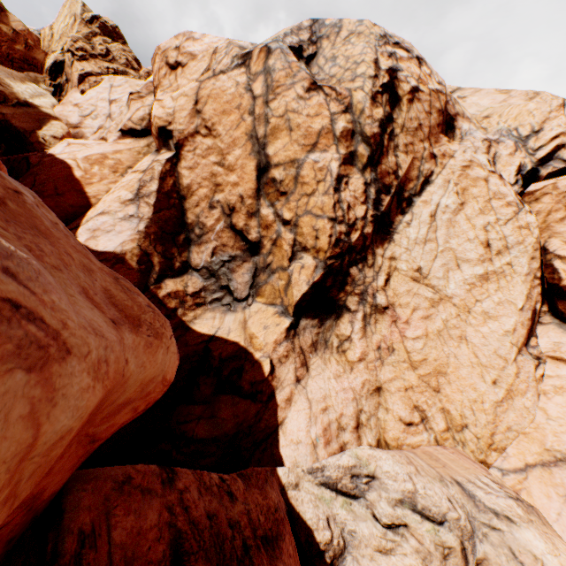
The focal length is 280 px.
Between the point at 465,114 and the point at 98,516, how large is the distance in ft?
92.6

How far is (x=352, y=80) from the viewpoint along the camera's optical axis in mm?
15383

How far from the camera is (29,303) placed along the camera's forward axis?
8.90 feet

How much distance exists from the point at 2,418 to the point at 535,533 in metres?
14.4

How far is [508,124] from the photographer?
20953 millimetres

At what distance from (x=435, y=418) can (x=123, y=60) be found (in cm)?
5428

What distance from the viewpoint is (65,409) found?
294cm

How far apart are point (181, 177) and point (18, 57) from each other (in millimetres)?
46481

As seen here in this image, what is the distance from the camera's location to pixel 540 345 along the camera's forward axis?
54.0ft

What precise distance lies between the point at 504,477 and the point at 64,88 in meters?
56.2

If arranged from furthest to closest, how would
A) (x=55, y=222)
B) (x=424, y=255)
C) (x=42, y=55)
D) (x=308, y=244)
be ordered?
(x=42, y=55) > (x=424, y=255) > (x=308, y=244) > (x=55, y=222)

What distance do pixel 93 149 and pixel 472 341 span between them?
2671 centimetres

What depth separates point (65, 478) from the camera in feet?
19.7

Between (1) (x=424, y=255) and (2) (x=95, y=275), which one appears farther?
(1) (x=424, y=255)

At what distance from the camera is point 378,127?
50.4 ft

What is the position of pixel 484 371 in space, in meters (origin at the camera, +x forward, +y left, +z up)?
(14.96, -10.64, -4.70)

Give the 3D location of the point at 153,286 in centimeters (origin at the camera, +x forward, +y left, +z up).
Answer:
(1524, 698, -17)

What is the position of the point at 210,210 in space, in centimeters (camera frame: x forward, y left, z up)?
(1714, 442, 437)

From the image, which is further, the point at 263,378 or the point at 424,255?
the point at 424,255

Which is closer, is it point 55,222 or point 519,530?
point 55,222

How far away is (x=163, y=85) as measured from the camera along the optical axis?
19.3 meters

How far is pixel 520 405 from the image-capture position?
571 inches

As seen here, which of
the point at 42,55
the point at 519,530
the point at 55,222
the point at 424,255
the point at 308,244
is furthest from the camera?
the point at 42,55
